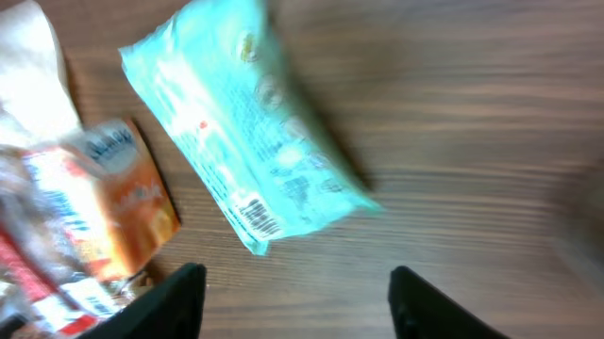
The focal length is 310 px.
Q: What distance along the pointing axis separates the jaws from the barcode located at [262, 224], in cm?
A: ~5.6 cm
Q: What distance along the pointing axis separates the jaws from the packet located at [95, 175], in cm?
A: ~5.7 cm
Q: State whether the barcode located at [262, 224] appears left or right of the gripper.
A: left
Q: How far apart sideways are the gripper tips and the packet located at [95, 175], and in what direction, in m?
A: left 0.097 m
